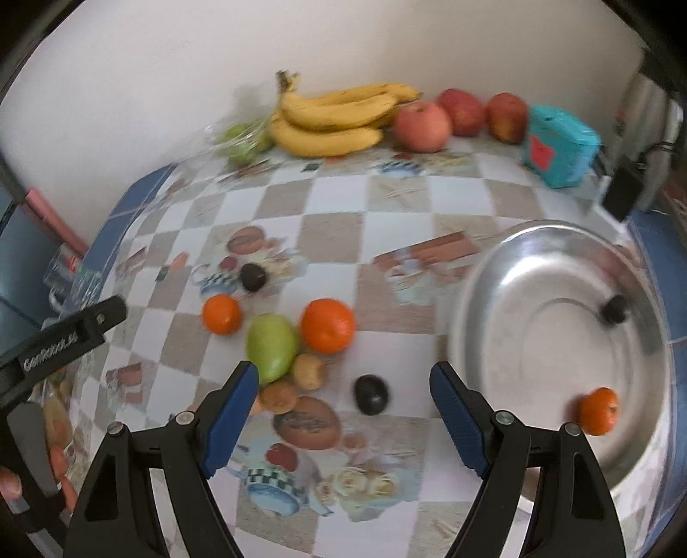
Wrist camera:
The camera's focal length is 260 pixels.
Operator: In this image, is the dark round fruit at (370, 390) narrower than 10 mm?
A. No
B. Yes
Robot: A
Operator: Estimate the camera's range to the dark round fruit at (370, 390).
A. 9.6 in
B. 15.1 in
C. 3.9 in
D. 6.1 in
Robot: D
